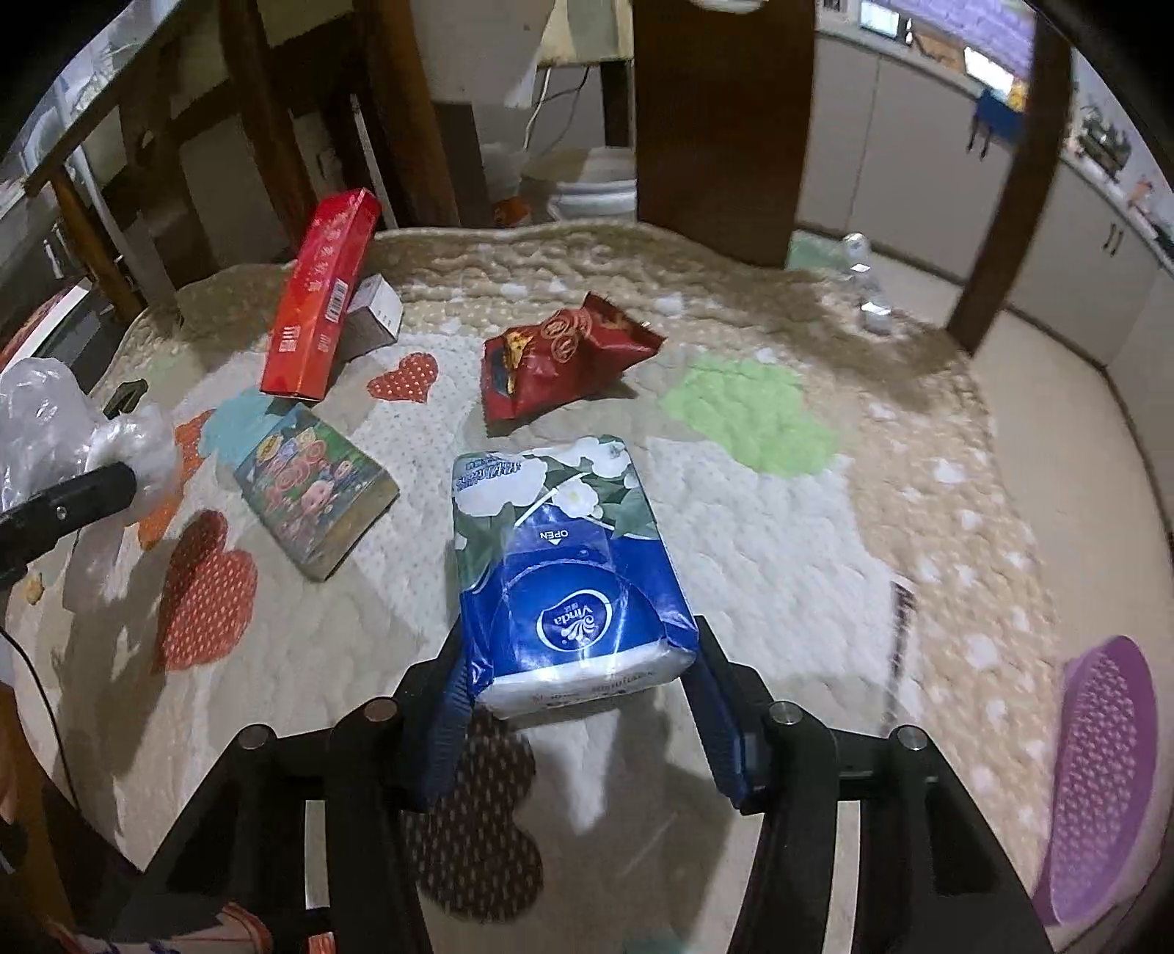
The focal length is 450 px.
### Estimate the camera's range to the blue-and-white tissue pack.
0.102m

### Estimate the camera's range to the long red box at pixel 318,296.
0.207m

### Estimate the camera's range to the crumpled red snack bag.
0.196m

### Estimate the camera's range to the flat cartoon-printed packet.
0.176m

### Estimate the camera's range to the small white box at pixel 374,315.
0.235m

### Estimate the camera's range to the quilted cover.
0.171m

